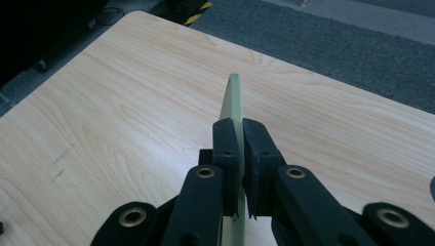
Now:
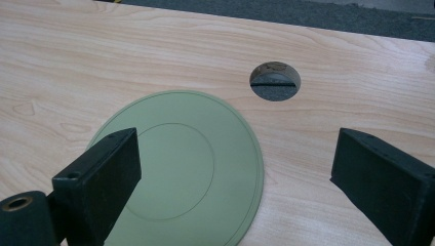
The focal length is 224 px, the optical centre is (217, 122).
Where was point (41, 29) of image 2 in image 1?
[200, 70]
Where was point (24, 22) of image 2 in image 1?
[184, 58]
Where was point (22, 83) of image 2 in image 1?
[188, 125]
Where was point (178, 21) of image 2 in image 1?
[340, 93]
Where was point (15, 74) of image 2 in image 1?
[181, 114]
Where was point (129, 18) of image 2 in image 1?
[287, 78]
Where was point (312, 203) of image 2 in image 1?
out of view
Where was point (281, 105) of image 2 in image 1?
out of view
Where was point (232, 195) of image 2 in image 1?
out of view
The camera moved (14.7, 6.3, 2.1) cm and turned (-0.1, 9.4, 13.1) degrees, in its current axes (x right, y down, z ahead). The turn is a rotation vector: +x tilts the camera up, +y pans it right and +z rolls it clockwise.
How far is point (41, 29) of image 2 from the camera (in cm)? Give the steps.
Same point in image 1: (200, 70)
Lens distortion: small
With the camera's turn undone = (200, 70) rotated by (0.1, -9.4, -13.1) degrees = (151, 78)
Parallax in x = 151 - 41 = 110 px
Pixels from centre = 151 - 217 = -66 px
Depth = (focal length · move right - pixels from centre · move ahead) / parallax = (224 · 14.7 - (-66) · 2.1) / 110 = (3292.8 - (-138.6)) / 110 = 3431.4 / 110 = 31.2 cm
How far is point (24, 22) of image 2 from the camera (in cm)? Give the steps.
Same point in image 1: (184, 58)
Lens distortion: small
With the camera's turn undone = (184, 58) rotated by (0.1, -9.4, -13.1) degrees = (131, 69)
Parallax in x = 131 - 24 = 107 px
Pixels from centre = 131 - 217 = -86 px
Depth = (focal length · move right - pixels from centre · move ahead) / parallax = (224 · 14.7 - (-86) · 2.1) / 107 = (3292.8 - (-180.6)) / 107 = 3473.4 / 107 = 32.5 cm
